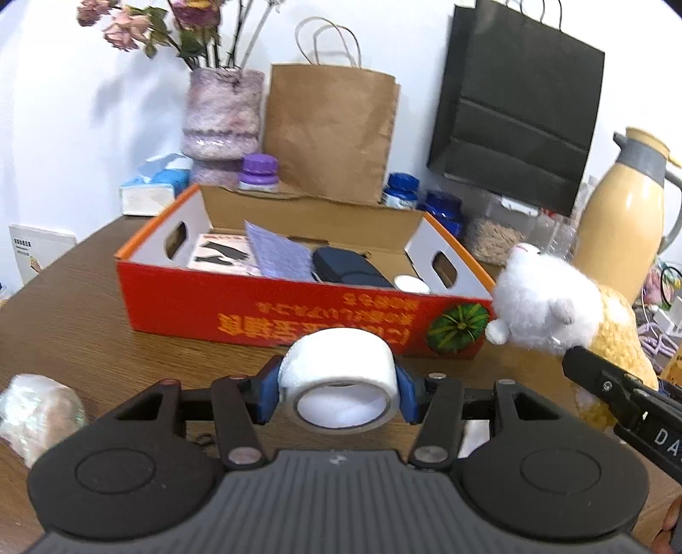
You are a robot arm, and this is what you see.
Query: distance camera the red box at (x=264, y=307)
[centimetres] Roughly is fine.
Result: approx. 23 centimetres
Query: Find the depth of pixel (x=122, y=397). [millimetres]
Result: approx. 177 millimetres
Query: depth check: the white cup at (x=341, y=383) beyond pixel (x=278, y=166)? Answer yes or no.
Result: no
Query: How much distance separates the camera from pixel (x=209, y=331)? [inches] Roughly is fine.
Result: approx. 9 inches
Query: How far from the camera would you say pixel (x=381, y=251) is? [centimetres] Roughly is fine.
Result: approx. 46 centimetres
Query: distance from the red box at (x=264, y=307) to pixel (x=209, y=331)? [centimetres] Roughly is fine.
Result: approx. 5 centimetres
